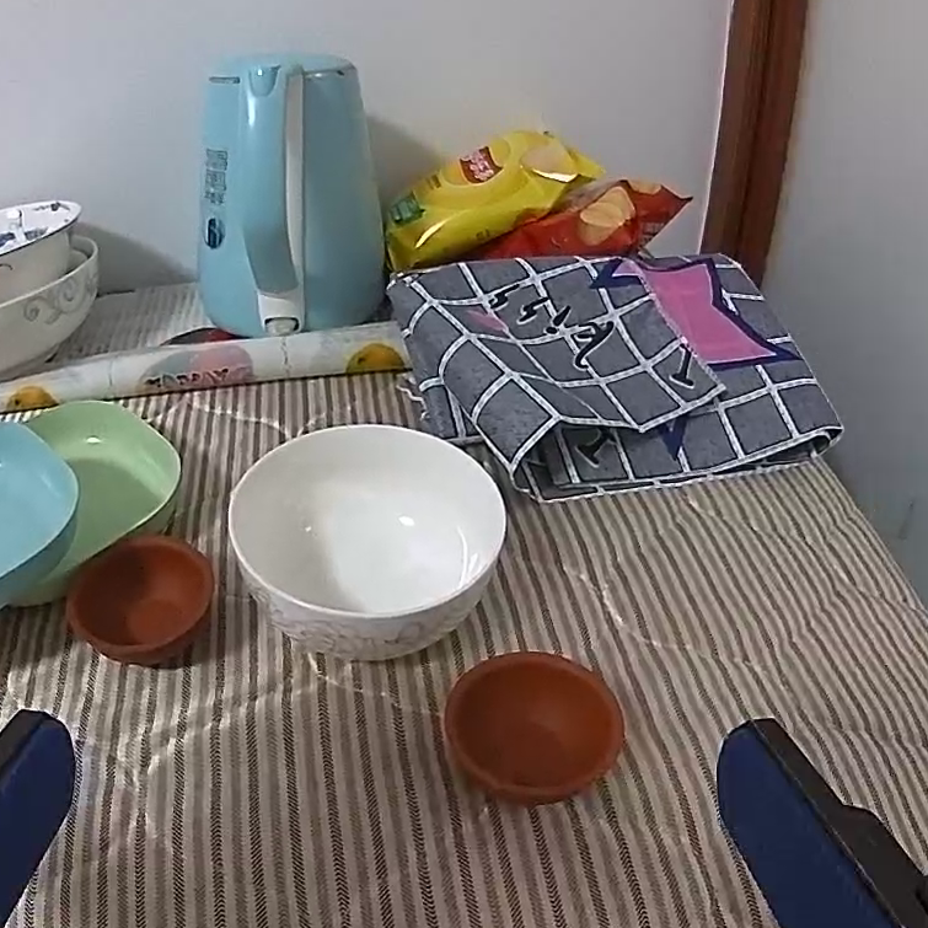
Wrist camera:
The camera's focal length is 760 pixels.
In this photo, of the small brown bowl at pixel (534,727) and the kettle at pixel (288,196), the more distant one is the kettle.
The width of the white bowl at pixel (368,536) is 119mm.
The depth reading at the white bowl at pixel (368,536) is 376mm.
